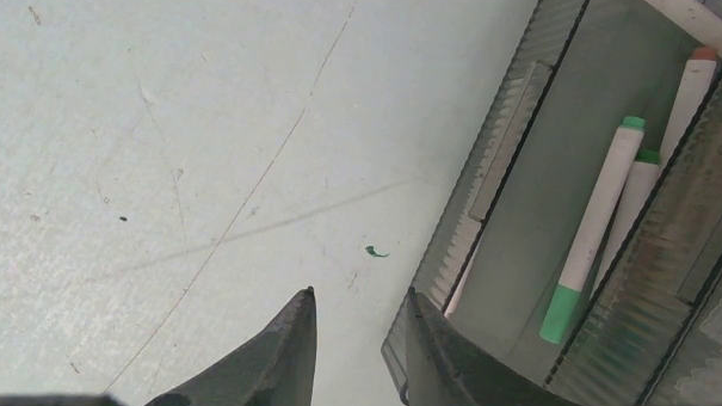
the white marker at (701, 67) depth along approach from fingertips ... 14.7 cm.
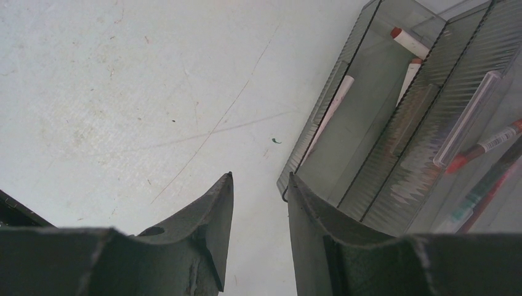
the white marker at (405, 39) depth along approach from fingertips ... 20.5 cm.
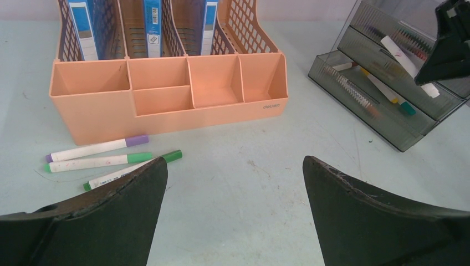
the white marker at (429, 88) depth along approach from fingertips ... 19.7 cm.
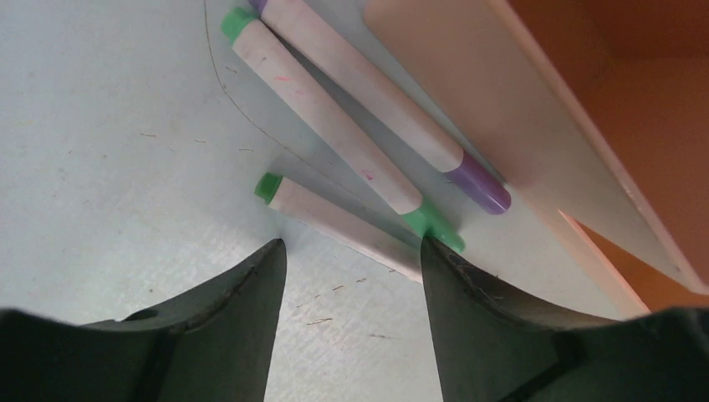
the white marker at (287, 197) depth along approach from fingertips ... 0.5 cm.
